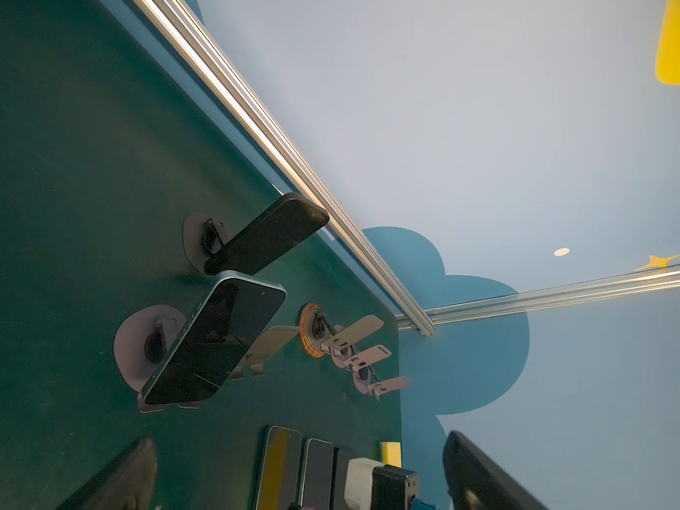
[request] How far do I need to slide sideways to line up with the phone near (242, 303)?
(A) right by 4 centimeters (B) left by 4 centimeters
[reply] B
[request] Report the distance the phone near (242, 303) lies ahead of the fingertips along the gripper's heading.
(A) 13 centimeters (B) 22 centimeters
[reply] A
